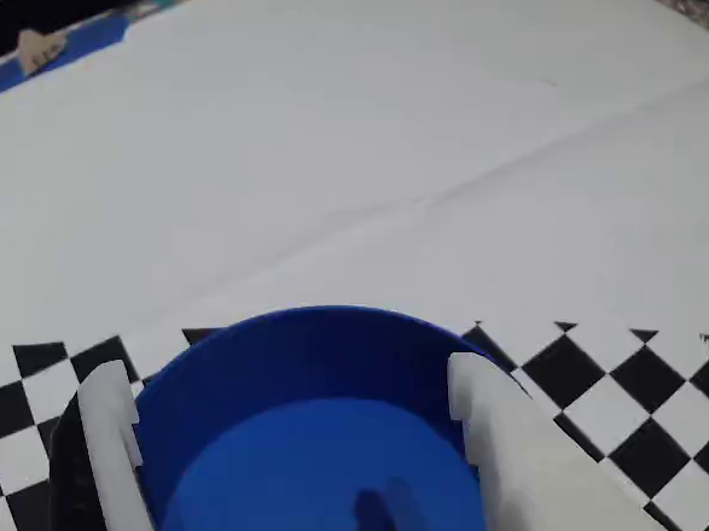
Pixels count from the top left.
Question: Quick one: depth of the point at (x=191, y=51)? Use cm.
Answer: Approx. 34.3 centimeters

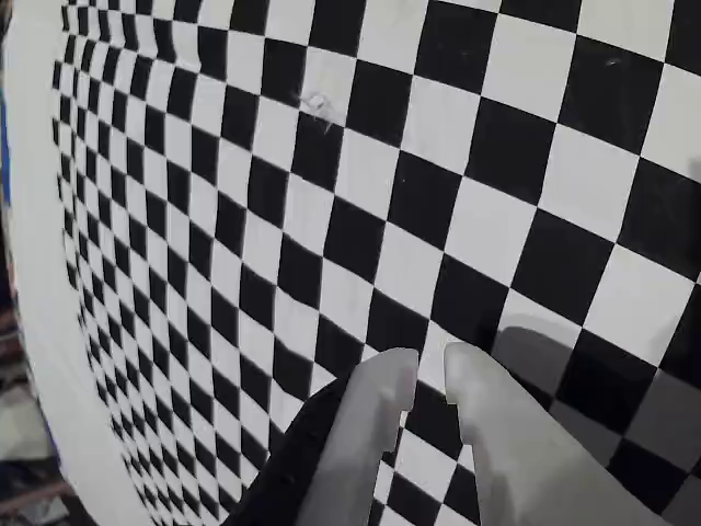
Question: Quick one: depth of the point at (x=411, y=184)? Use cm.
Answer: Approx. 15.2 centimeters

